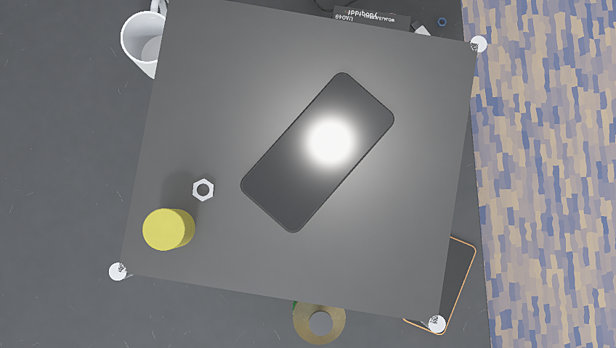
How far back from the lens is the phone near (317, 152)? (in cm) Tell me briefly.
58.3 cm or so.
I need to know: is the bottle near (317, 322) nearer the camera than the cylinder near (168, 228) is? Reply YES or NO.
NO
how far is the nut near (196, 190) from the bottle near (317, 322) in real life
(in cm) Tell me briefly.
approx 26.8 cm
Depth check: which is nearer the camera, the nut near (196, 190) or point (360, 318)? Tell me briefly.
Looks like the nut near (196, 190).
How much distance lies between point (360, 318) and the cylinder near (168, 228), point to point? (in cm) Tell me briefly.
Around 44.7 cm.
